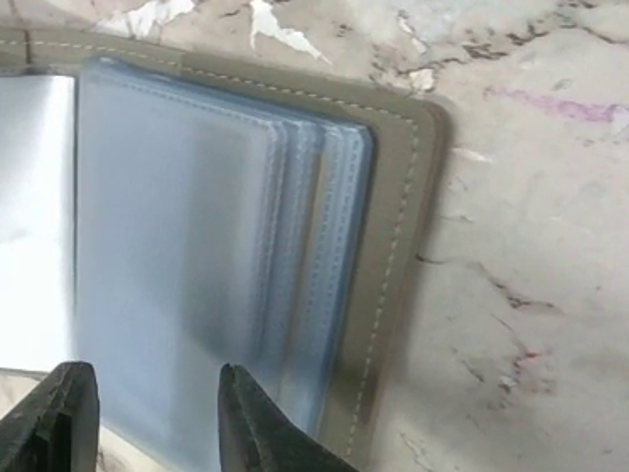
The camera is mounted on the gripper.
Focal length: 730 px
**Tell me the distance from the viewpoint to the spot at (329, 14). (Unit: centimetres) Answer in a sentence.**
Looking through the camera, the spot at (329, 14) is about 14.5 centimetres away.

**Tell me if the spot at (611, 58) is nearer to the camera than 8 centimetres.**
No.

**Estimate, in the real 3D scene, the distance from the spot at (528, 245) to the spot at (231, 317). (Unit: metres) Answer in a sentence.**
Measured point to point, the spot at (528, 245) and the spot at (231, 317) are 0.060 metres apart.

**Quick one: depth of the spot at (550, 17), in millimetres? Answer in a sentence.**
Relative to the camera, the spot at (550, 17) sits at a depth of 128 millimetres.

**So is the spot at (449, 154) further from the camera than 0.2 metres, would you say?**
No.

